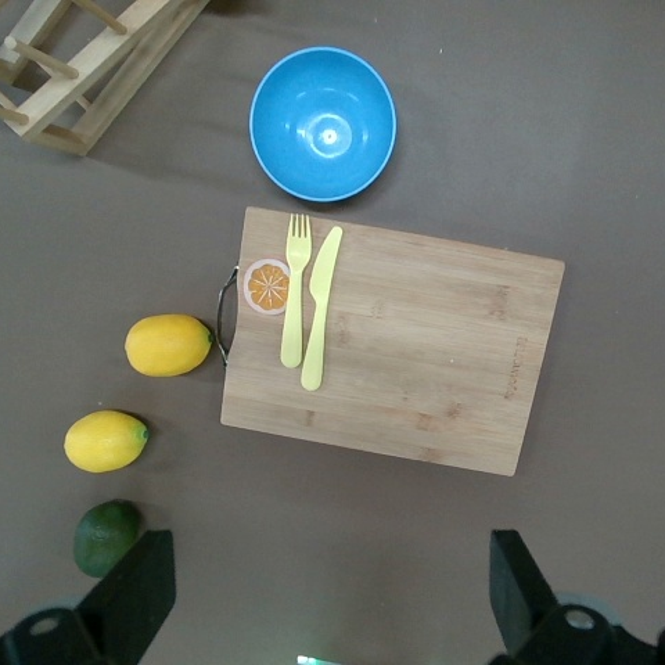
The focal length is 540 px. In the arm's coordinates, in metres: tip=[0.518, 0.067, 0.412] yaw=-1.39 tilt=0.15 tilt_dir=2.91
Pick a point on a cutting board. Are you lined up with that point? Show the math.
Cutting board: at (438, 324)
Going straight down, the gripper lands at: (380, 310)
Offset right in the image ≈ 0.060 m
Offset up in the image ≈ -0.015 m
Image right, in the arm's axes = (cos(yaw), sin(yaw)) = (cos(-1.39), sin(-1.39)) = (0.180, -0.984)
Image up, in the arm's axes = (-sin(yaw), cos(yaw)) = (0.984, 0.180)
Move = offset right × image right + offset up × image up = 0.060 × (0.180, -0.984) + (-0.015) × (0.984, 0.180) = (-0.004, -0.062) m
Goal = tip + move = (0.518, 0.067) + (-0.004, -0.062) = (0.514, 0.005) m
Distance to move = √((-0.004)² + (-0.062)²) = 0.062 m
Lined up (within 0.02 m)? 0.062 ≥ 0.02, so no
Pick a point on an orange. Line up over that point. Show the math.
Orange: at (266, 283)
Going straight down, the gripper lands at: (380, 310)
Offset right in the image ≈ -0.116 m
Offset up in the image ≈ 0.030 m
Image right, in the arm's axes = (cos(yaw), sin(yaw)) = (cos(-1.39), sin(-1.39)) = (0.180, -0.984)
Image up, in the arm's axes = (-sin(yaw), cos(yaw)) = (0.984, 0.180)
Move = offset right × image right + offset up × image up = -0.116 × (0.180, -0.984) + 0.030 × (0.984, 0.180) = (0.009, 0.120) m
Goal = tip + move = (0.518, 0.067) + (0.009, 0.120) = (0.527, 0.187) m
Distance to move = √(0.009² + 0.120²) = 0.120 m
Lined up to begin with (within 0.02 m)? 0.120 ≥ 0.02, so no
